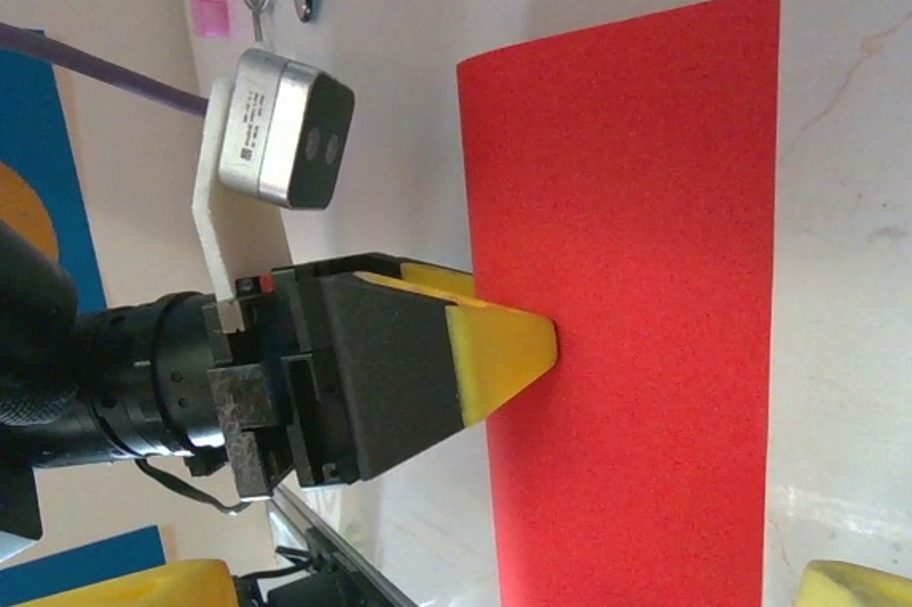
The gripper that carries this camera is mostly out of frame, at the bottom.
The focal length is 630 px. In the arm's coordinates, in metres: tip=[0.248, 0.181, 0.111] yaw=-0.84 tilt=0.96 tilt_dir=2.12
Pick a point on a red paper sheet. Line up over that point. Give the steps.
Red paper sheet: pixel (622, 140)
Going straight down, the gripper lands at: (861, 433)
Offset right in the picture ≈ -0.075 m
Offset up in the picture ≈ 0.067 m
Picture right, in the arm's axes = (cos(yaw), sin(yaw)) = (cos(-0.84), sin(-0.84)) = (0.667, -0.745)
Picture up, in the arm's axes = (-sin(yaw), cos(yaw)) = (0.745, 0.667)
Move = offset right × picture right + offset up × picture up = -0.075 × (0.667, -0.745) + 0.067 × (0.745, 0.667) = (0.000, 0.101) m
New position = tip + move = (0.248, 0.181) + (0.000, 0.101) = (0.248, 0.282) m
Length of the move = √(0.000² + 0.101²) = 0.101 m
Already lined up (within 0.02 m)? 0.101 ≥ 0.02, so no
